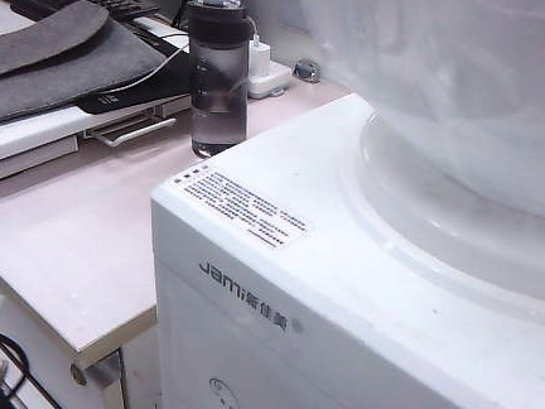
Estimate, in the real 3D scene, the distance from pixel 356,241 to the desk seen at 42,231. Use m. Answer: Roughly 0.424 metres.
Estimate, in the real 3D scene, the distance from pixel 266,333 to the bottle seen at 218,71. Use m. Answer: Roughly 0.454 metres.
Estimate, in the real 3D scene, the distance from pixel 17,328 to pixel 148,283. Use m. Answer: Roughly 0.159 metres.
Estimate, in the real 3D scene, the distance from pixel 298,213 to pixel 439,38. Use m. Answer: Roughly 0.122 metres.
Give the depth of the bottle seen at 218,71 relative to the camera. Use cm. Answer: 66.8 centimetres, roughly.
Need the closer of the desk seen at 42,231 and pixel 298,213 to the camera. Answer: Pixel 298,213 is closer to the camera.
